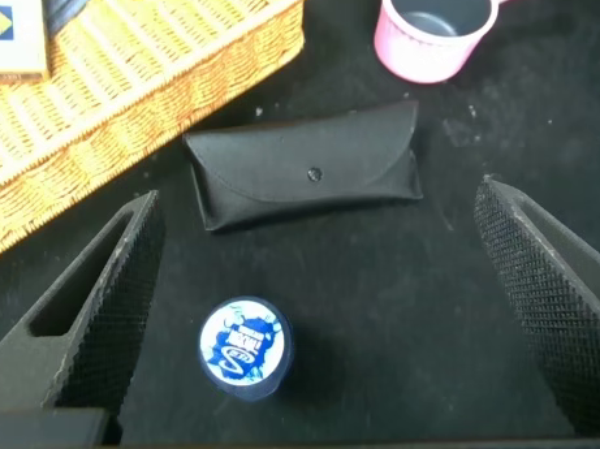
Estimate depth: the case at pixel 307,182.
About 0.293 m.
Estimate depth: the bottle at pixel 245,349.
About 0.205 m.
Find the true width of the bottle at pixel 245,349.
About 0.047 m.
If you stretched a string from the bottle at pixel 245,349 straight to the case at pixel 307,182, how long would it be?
About 0.129 m.
